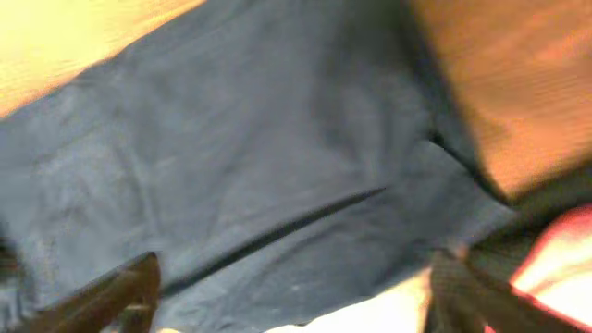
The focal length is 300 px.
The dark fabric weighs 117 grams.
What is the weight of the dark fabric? 117 grams
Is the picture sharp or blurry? It is blurry, with soft edges and little fine detail.
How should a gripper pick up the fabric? Pinch a raised fold or an edge of the cloth and lift slowly so that it doesn't slip or snag.
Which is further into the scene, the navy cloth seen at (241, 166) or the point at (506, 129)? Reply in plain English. The navy cloth seen at (241, 166).
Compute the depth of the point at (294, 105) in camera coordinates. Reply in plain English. I'd say 25.2 centimeters.
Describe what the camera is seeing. A dark blue-grey piece of fabric with folds and seams fills most of the view, lying on an orange-brown surface that looks like wood. Blurry dark shapes, probably parts of the gripper, show at the lower left and lower right. There is also a patch of pink, red and white at the right edge.
